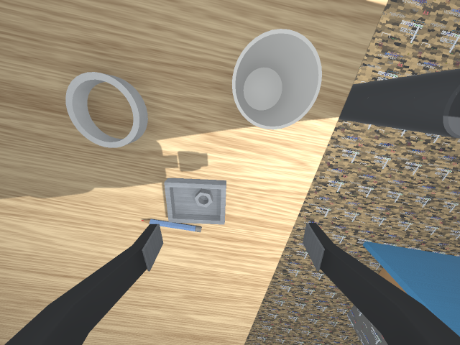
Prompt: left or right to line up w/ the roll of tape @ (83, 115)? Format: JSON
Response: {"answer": "left"}

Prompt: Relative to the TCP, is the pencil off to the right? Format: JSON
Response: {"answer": false}

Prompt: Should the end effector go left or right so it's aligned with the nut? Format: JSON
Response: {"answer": "left"}

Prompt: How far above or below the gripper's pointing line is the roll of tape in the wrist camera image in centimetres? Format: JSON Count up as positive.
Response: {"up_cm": 6.2}

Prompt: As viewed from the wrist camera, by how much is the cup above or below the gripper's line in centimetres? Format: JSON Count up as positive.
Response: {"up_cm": 10.6}

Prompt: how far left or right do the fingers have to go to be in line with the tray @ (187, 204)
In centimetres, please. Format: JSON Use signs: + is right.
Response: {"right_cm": -7.7}

